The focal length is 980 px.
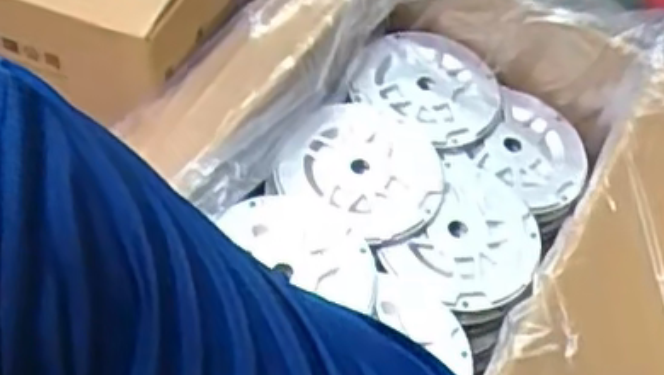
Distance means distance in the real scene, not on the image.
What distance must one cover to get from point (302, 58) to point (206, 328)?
1.864ft

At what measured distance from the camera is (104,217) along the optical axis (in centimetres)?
22.3

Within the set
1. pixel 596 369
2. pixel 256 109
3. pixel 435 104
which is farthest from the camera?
pixel 435 104

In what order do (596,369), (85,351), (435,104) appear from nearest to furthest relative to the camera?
(85,351), (596,369), (435,104)

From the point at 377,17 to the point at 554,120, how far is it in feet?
0.627

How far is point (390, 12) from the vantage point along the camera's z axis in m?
0.875

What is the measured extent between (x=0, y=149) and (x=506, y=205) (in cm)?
63.7

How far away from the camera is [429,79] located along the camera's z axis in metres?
0.879

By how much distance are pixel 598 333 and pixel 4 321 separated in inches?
21.73

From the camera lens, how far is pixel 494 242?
782mm

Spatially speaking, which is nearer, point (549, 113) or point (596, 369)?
point (596, 369)

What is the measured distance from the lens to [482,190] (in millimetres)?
818

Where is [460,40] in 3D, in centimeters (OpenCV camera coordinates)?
(12.0, -13.7, 91.4)

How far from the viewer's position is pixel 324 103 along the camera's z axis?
798mm

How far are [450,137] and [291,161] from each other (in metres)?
0.153

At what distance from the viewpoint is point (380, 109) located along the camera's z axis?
84.5 centimetres

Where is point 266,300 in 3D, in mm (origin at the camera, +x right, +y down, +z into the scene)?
(-17, 30, 260)

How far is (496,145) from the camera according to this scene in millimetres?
859

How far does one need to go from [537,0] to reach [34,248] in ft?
2.230

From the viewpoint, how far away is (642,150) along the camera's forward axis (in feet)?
2.503

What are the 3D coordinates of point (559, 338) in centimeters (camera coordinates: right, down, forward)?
(15.1, 10.0, 65.1)

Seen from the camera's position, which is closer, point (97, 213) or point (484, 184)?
point (97, 213)

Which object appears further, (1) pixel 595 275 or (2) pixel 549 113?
(2) pixel 549 113
